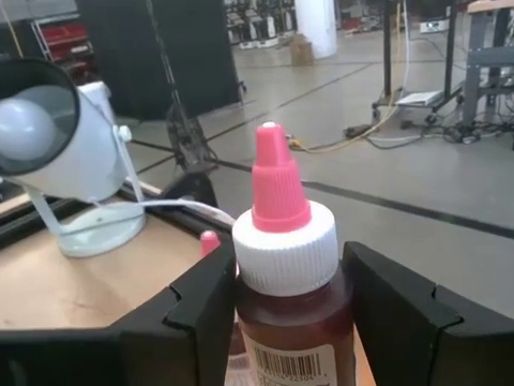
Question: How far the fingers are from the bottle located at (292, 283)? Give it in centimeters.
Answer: Approximately 2.6cm.

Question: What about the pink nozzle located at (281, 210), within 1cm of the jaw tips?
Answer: No.

